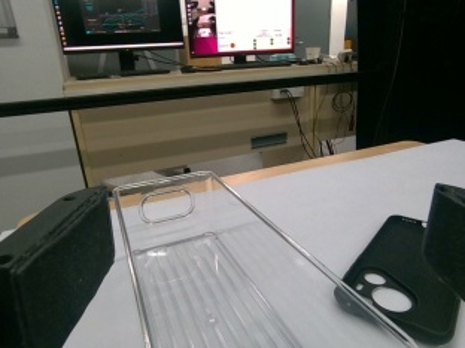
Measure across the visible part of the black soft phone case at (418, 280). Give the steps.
Real size ≈ 9.4 cm
Edges: (371, 242), (457, 311)
Apparent size = sqrt((457 - 371)^2 + (311 - 242)^2) = 110 px
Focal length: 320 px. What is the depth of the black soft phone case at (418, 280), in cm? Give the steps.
Depth = focal length * real size / apparent size = 320 * 9.4 / 110 = 27.3 cm
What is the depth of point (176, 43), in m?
1.730
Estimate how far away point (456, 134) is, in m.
1.268
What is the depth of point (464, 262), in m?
0.074
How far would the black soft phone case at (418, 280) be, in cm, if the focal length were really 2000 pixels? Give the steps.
Depth = focal length * real size / apparent size = 2000 * 9.4 / 110 = 170.9 cm
